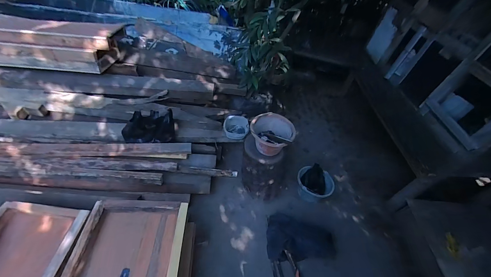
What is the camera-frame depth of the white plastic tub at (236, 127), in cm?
153.7
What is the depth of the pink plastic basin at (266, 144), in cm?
130.9
